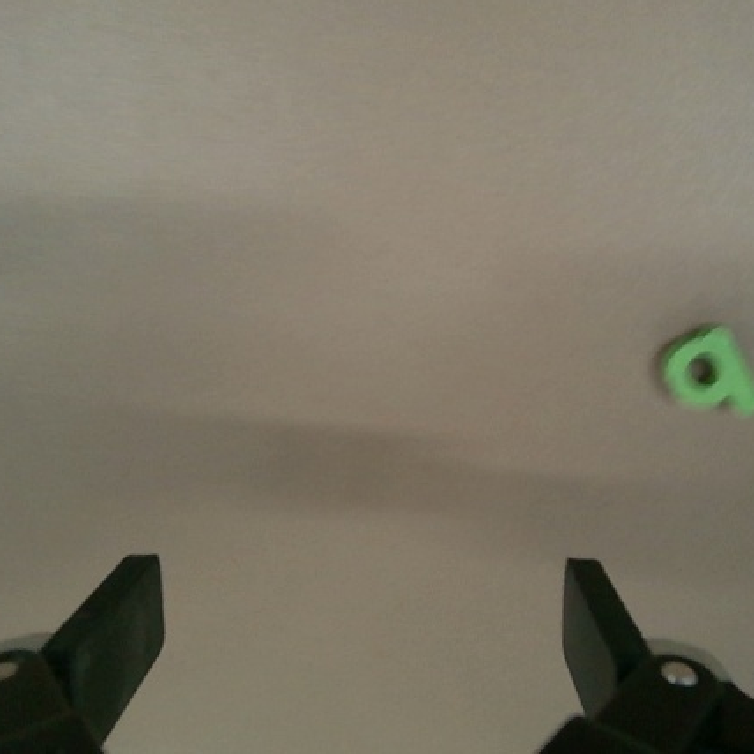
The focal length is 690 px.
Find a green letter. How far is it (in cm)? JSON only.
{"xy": [707, 374], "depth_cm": 23.1}
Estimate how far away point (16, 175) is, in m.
0.240
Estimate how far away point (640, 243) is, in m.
0.226
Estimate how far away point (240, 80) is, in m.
0.227
